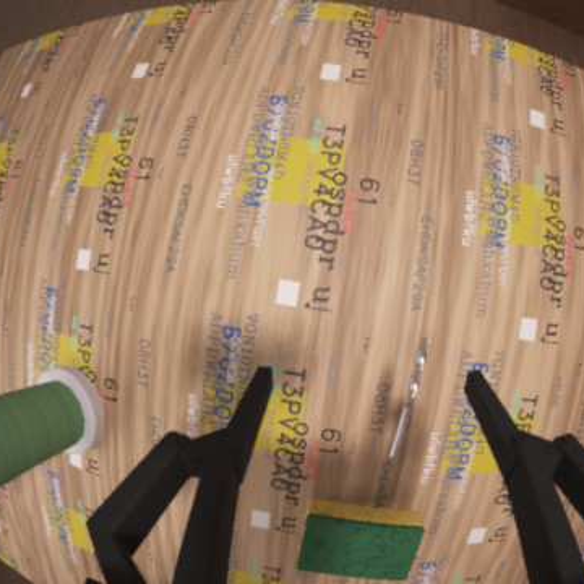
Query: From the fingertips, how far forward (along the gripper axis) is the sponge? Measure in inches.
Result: 1.9
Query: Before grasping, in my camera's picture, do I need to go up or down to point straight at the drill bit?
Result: down
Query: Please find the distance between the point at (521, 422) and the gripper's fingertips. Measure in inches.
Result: 9.1
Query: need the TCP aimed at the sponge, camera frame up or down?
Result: down
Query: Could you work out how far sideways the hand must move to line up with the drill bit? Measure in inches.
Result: right: 1.6
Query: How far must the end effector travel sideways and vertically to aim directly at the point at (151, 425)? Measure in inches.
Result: left: 7.4 and down: 5.2
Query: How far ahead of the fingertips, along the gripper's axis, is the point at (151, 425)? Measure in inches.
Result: 4.1
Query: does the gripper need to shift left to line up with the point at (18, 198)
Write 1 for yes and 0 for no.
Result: 1
